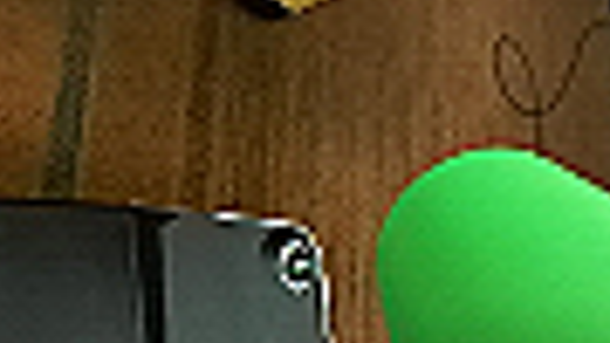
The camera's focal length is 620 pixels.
<question>how far away is the point at x=325, y=3 from the camera in this shot
I need it in cm.</question>
<answer>128.5</answer>
<question>The point at x=428, y=10 nearer to the lens than the point at x=469, y=305? Return a boolean.</question>
<answer>false</answer>
<question>I want to know how far the point at x=270, y=209 is from the camera. I need it in cm.</question>
<answer>111.9</answer>
<question>What is the distance between the camera and the point at x=236, y=332 in cm?</question>
<answer>67.1</answer>
